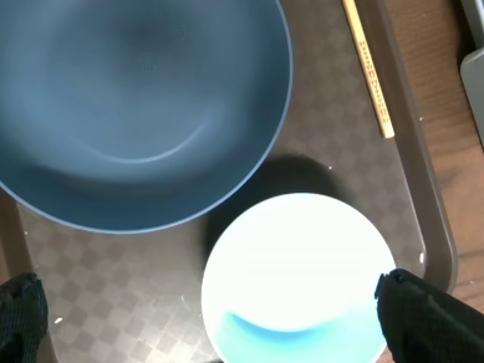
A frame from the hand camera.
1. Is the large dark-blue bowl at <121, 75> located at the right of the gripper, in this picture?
No
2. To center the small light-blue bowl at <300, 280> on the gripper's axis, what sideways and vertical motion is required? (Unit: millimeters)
64mm right, then 133mm down
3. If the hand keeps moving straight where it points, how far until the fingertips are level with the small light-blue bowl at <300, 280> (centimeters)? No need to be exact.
Around 14cm
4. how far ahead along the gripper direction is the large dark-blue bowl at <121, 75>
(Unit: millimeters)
Around 207mm
